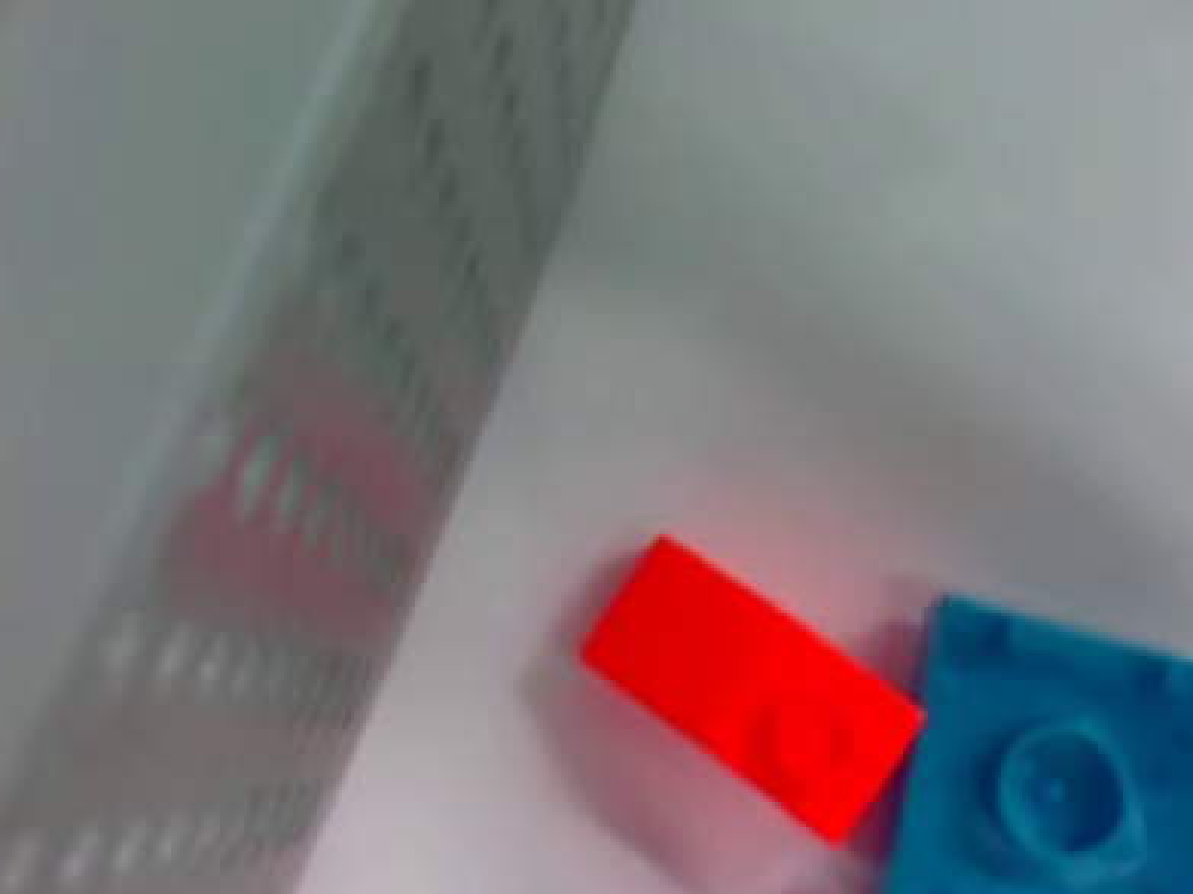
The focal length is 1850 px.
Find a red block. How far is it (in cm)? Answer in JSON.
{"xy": [691, 642], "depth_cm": 18.8}
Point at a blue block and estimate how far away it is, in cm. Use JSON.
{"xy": [1078, 755], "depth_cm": 18.9}
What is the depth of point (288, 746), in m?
0.145
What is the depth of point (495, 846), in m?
0.195
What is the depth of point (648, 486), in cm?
20.5
